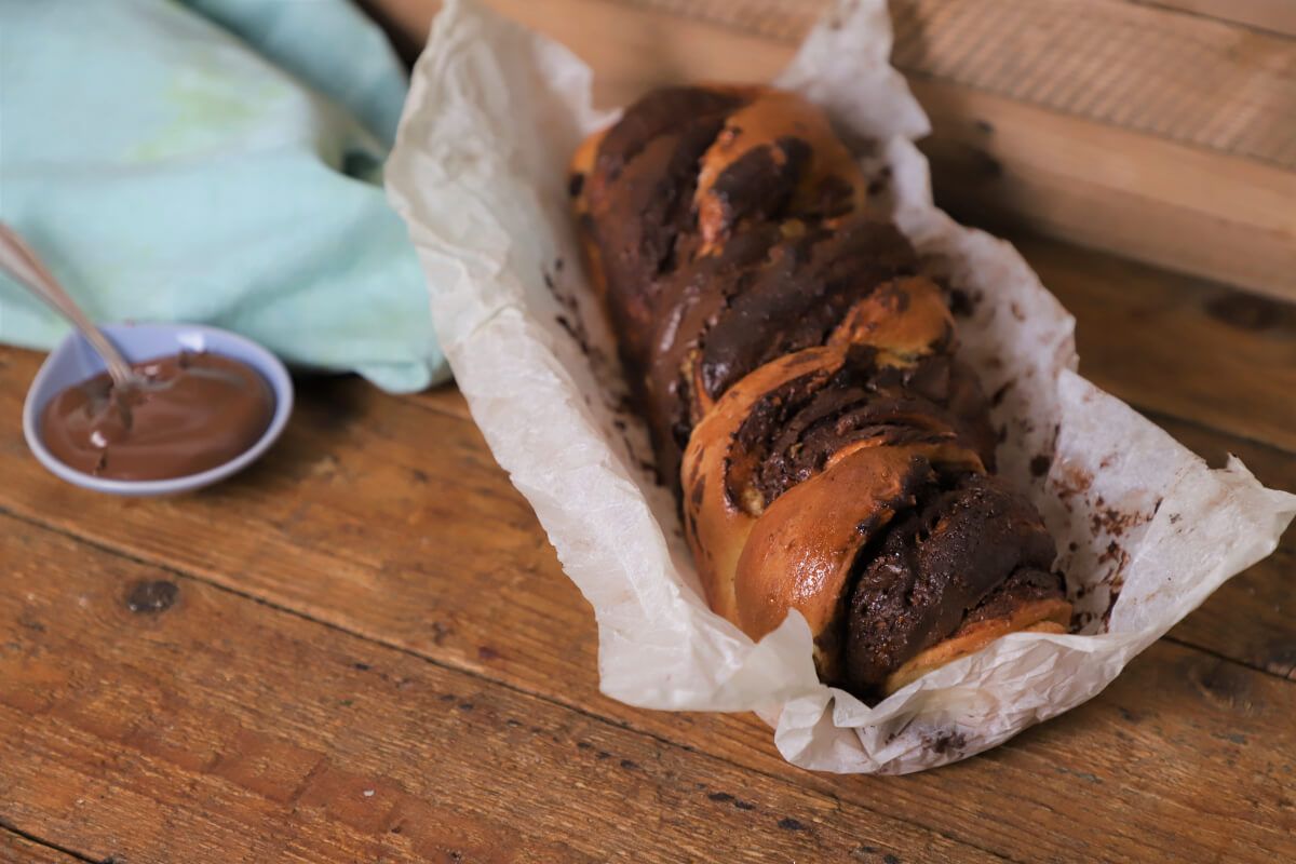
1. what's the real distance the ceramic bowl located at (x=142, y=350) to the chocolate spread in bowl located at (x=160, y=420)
5.9 centimetres.
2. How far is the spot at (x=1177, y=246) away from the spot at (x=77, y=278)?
43.3 centimetres.
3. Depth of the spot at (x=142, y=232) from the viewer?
73.6 centimetres.
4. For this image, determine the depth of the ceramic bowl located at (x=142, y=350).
71.2 centimetres.
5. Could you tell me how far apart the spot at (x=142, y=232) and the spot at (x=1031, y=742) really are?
39.0 centimetres.
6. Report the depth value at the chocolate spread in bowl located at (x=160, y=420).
66.2 centimetres.
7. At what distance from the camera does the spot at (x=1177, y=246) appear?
75.8 centimetres.
